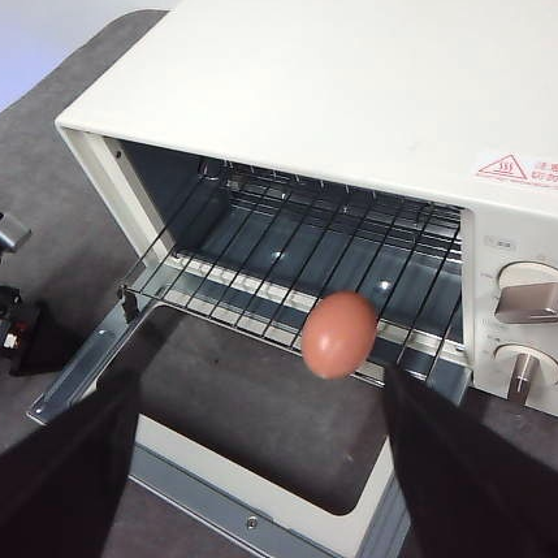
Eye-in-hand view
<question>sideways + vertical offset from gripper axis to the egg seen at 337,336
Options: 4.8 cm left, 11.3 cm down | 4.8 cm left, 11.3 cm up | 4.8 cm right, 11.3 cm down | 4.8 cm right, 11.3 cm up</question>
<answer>4.8 cm right, 11.3 cm down</answer>
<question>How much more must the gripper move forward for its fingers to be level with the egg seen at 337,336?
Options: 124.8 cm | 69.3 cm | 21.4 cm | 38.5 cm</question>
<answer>21.4 cm</answer>
